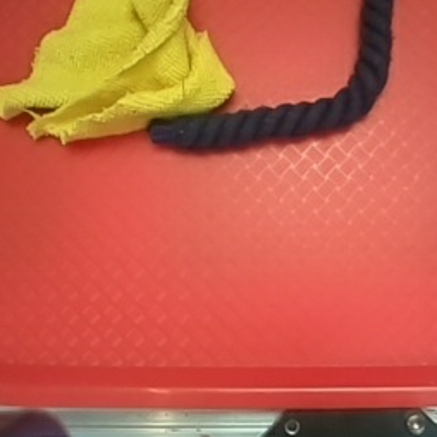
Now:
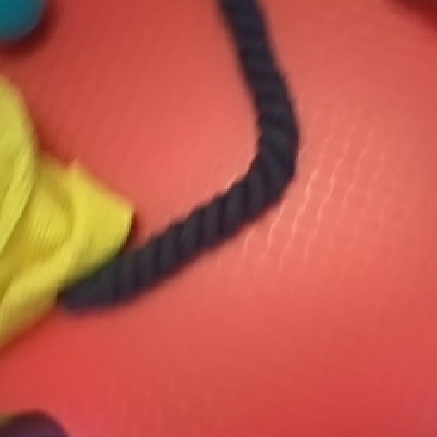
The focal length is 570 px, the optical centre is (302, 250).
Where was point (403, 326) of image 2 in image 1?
[397, 263]
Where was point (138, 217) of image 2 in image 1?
[235, 93]
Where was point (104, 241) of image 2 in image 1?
[204, 98]
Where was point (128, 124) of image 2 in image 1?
[255, 22]
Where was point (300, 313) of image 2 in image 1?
[323, 220]
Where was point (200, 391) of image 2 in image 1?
[223, 244]
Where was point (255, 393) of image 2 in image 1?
[264, 264]
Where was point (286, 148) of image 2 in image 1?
[370, 91]
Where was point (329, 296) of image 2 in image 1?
[351, 217]
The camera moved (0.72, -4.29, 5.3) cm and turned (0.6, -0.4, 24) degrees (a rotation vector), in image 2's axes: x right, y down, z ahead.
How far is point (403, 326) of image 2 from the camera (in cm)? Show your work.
In image 1: (397, 263)
Lens distortion: small
Without the rotation = (397, 263) rotated by (-0.6, 0.4, -24) degrees = (399, 228)
Parallax in y = 228 - 326 = -98 px
Pixels from centre = 228 - 250 = -22 px
Depth = (focal length * move down - pixels from centre * move ahead) / parallax = (570 * (-4.29) - (-22) * 5.3) / (-98) = (-2445.3 - (-116.6)) / (-98) = -2328.7 / (-98) = 23.8 cm
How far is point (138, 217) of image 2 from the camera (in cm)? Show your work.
In image 1: (235, 93)
Lens distortion: small
Without the rotation = (235, 93) rotated by (-0.6, 0.4, -24) degrees = (182, 139)
Parallax in y = 139 - 217 = -78 px
Pixels from centre = 139 - 250 = -111 px
Depth = (focal length * move down - pixels from centre * move ahead) / parallax = (570 * (-4.29) - (-111) * 5.3) / (-78) = (-2445.3 - (-588.3)) / (-78) = -1857 / (-78) = 23.8 cm
